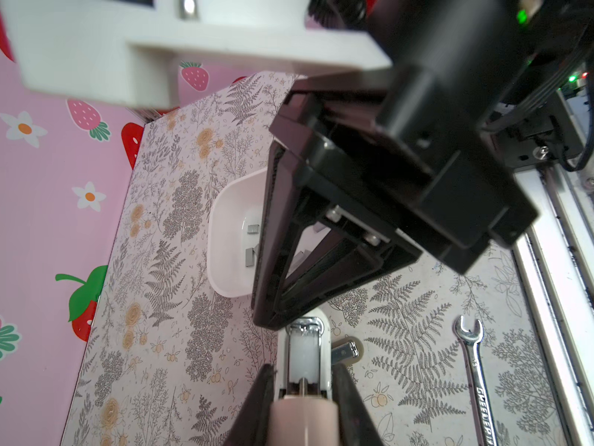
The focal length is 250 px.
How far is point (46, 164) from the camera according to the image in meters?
0.526

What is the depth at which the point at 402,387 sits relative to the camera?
25.9 cm

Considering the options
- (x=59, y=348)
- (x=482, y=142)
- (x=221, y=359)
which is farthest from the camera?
(x=59, y=348)

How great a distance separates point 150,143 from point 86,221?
22.5 centimetres

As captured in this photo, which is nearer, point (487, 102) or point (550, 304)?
point (487, 102)

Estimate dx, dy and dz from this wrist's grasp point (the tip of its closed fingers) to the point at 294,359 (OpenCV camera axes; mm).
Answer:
(-3, -11, -8)

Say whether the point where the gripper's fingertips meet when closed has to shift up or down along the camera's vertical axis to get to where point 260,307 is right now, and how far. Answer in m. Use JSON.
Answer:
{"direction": "up", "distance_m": 0.018}

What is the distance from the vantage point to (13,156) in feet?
1.587

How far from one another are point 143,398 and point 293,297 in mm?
434

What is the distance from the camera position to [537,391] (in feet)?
0.711

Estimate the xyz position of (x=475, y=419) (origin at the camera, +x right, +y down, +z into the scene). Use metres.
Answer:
(0.173, 0.176, 0.227)

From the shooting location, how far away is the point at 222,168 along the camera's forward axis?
19.88 inches

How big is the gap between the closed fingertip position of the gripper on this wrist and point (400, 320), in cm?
23.0

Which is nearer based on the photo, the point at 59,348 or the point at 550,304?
the point at 550,304

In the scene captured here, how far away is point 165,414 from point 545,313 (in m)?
0.497

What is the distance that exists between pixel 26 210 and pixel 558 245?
814 millimetres

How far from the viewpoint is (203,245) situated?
17.93 inches

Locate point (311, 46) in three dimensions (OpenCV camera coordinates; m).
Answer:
(0.004, -0.040, 0.062)

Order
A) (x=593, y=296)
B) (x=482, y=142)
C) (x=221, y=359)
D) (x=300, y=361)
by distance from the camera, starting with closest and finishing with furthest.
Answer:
(x=482, y=142)
(x=300, y=361)
(x=593, y=296)
(x=221, y=359)

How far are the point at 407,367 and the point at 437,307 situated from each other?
69 millimetres

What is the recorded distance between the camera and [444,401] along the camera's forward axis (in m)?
0.241

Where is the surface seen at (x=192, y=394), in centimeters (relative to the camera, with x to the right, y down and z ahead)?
(-15.3, 23.6, 36.2)

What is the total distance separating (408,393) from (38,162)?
0.738 metres

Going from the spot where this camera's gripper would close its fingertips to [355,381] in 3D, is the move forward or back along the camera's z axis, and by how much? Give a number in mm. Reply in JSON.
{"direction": "forward", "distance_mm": 188}

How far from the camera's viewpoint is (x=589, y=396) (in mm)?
203

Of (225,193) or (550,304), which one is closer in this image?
(550,304)

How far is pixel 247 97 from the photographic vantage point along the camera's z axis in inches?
21.70
